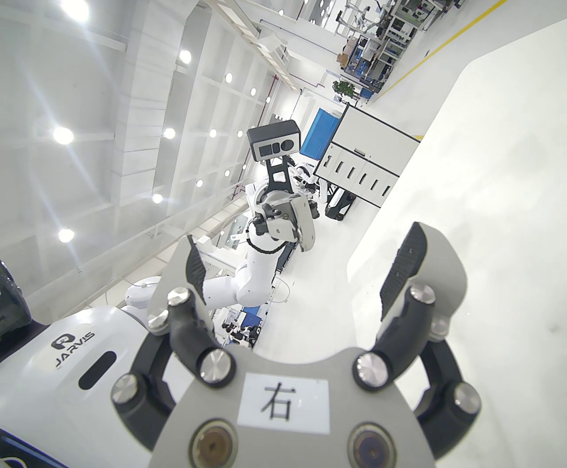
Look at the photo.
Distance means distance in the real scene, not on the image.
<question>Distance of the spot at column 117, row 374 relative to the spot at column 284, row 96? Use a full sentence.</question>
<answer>Measured in 3D, the distance from the spot at column 284, row 96 to the spot at column 117, row 374 is 6.8 metres.</answer>
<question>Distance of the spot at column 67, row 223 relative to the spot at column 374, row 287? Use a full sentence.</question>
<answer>Measured in 3D, the distance from the spot at column 374, row 287 to the spot at column 67, row 223 is 4.3 metres.</answer>
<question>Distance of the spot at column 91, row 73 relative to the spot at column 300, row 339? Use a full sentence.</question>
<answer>Measured in 3D, the distance from the spot at column 300, row 339 to the spot at column 91, row 73 is 4.3 metres.</answer>
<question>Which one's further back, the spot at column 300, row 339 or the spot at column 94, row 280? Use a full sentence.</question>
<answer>Depth comparison of the spot at column 300, row 339 and the spot at column 94, row 280: the farther is the spot at column 94, row 280.</answer>
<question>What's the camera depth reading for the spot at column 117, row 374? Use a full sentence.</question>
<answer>The spot at column 117, row 374 appears at a camera distance of 0.3 metres.</answer>
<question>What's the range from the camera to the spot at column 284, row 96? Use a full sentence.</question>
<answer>Along the camera's viewing axis, the spot at column 284, row 96 is 5.9 metres out.</answer>
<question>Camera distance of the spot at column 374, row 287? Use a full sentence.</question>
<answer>The depth of the spot at column 374, row 287 is 0.4 metres.</answer>
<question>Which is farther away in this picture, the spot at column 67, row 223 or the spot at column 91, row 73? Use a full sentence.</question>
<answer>Checking the spot at column 67, row 223 against the spot at column 91, row 73, the farther from the camera turns out to be the spot at column 67, row 223.</answer>
